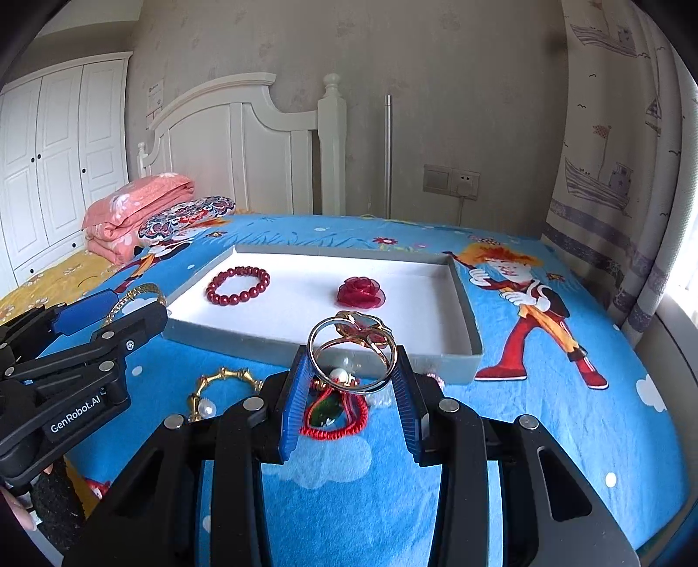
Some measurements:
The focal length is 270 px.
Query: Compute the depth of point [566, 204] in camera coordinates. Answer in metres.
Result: Around 0.417 m
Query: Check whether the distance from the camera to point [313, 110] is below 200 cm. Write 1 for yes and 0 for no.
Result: 1
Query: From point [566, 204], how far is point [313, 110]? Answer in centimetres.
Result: Around 83.0 cm
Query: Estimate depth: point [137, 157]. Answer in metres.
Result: Around 1.275 m
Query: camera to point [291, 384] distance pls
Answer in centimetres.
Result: Around 8.3 cm
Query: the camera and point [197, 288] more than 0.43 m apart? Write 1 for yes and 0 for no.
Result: 0
